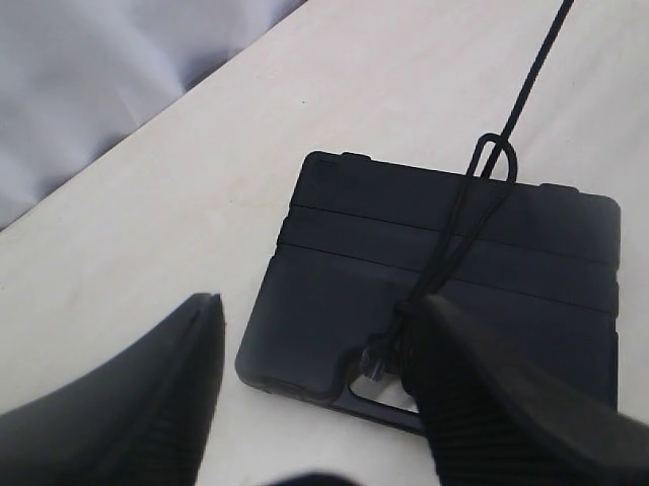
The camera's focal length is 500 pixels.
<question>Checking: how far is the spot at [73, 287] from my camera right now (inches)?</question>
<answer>about 19.6 inches</answer>
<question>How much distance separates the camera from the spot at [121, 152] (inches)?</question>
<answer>about 22.4 inches</answer>
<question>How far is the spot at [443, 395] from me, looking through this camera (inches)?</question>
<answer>about 4.3 inches</answer>
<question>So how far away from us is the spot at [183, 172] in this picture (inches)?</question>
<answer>about 21.5 inches</answer>
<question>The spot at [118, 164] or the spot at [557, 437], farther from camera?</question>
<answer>the spot at [118, 164]</answer>
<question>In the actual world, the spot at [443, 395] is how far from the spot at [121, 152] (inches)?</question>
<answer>about 21.2 inches</answer>
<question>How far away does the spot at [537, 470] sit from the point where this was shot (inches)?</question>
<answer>about 2.8 inches</answer>
